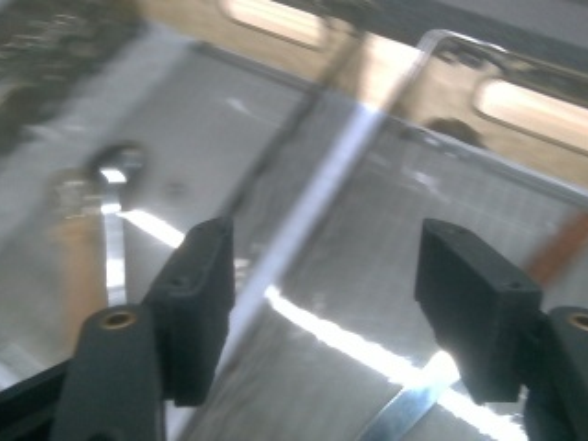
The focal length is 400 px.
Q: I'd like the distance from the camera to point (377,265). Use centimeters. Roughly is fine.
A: approx. 23 centimeters
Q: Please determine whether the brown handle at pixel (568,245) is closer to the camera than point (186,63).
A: yes
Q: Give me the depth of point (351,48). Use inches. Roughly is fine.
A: approx. 10 inches
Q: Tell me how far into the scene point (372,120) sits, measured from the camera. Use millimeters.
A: approx. 287 millimeters
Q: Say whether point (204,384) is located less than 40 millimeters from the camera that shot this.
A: no
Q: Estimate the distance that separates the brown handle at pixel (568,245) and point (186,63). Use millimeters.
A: approx. 295 millimeters
